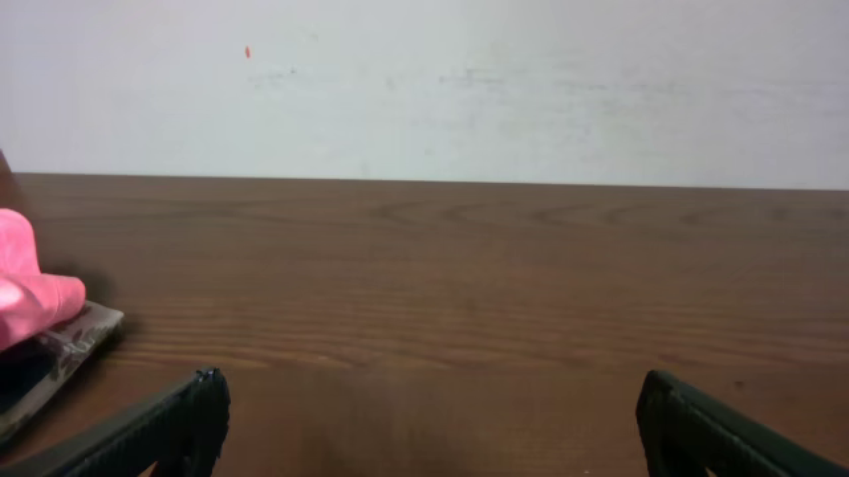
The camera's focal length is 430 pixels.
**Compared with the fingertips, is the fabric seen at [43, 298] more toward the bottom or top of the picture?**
Top.

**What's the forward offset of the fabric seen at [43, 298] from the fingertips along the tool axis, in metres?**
0.119

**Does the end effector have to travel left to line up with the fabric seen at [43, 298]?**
Yes.

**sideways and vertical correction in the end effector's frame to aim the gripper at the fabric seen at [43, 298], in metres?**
left: 0.205 and down: 0.057

